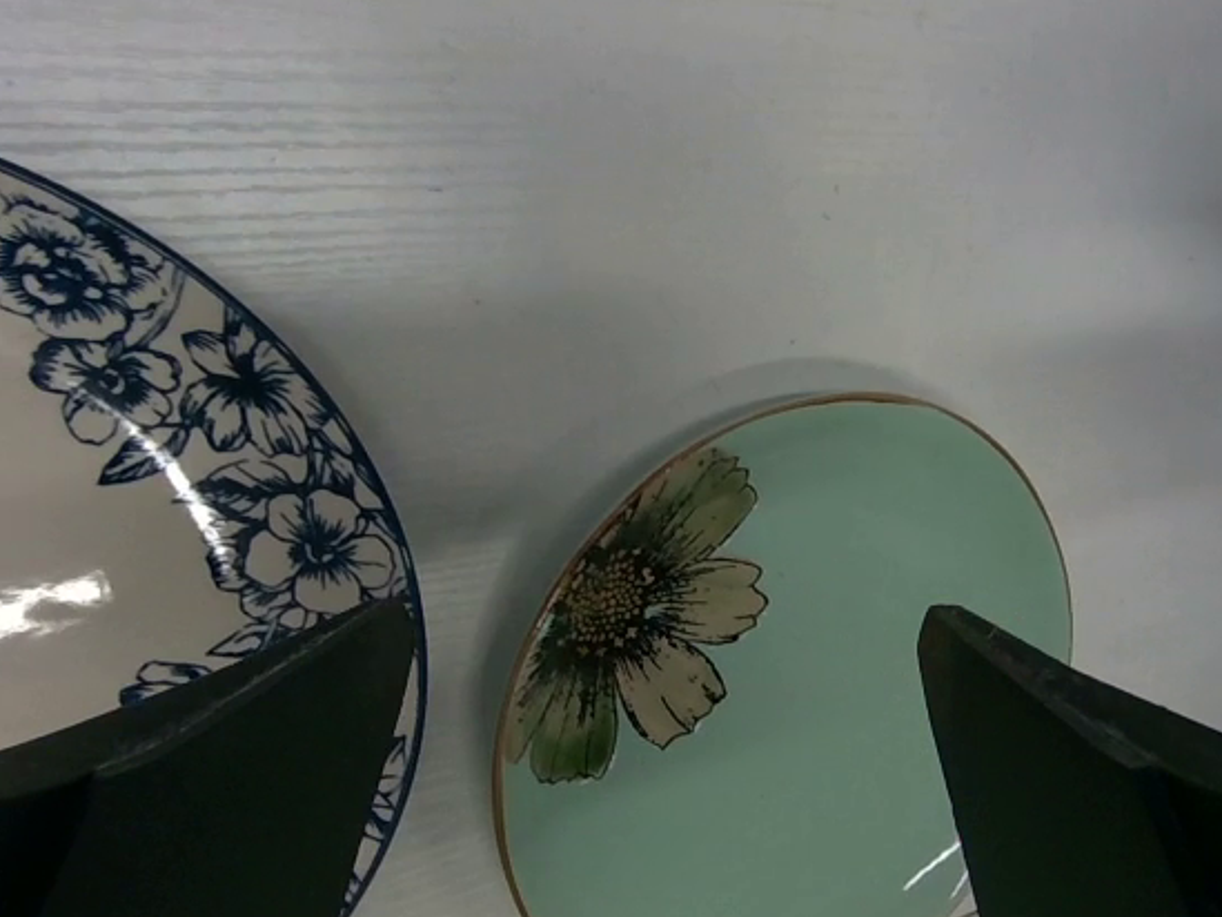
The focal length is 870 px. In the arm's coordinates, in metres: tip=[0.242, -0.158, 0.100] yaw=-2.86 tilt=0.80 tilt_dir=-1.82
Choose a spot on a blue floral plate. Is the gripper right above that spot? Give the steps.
Blue floral plate: at (150, 506)
Going straight down, the gripper lands at: (524, 521)
Gap right in the image: about -0.081 m
Gap up in the image: about 0.012 m
Image right, in the arm's axes = (cos(yaw), sin(yaw)) = (cos(-2.86), sin(-2.86)) = (-0.961, -0.278)
Image up, in the arm's axes = (-sin(yaw), cos(yaw)) = (0.278, -0.961)
Move = gap right * image right + gap up * image up = -0.081 * (-0.961, -0.278) + 0.012 * (0.278, -0.961) = (0.081, 0.011) m
Goal = tip + move = (0.242, -0.158) + (0.081, 0.011) = (0.323, -0.147) m
Distance to move = sqrt(0.081^2 + 0.011^2) = 0.082 m
Lined up (within 0.02 m)? 0.082 >= 0.02, so no
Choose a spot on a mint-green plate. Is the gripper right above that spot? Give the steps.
Mint-green plate: at (818, 728)
Going straight down, the gripper lands at: (524, 521)
Gap right in the image: about 0.091 m
Gap up in the image: about -0.075 m
Image right, in the arm's axes = (cos(yaw), sin(yaw)) = (cos(-2.86), sin(-2.86)) = (-0.961, -0.278)
Image up, in the arm's axes = (-sin(yaw), cos(yaw)) = (0.278, -0.961)
Move = gap right * image right + gap up * image up = 0.091 * (-0.961, -0.278) + (-0.075) * (0.278, -0.961) = (-0.108, 0.047) m
Goal = tip + move = (0.242, -0.158) + (-0.108, 0.047) = (0.134, -0.111) m
Distance to move = sqrt((-0.108)^2 + 0.047^2) = 0.118 m
Lined up (within 0.02 m)? 0.118 >= 0.02, so no
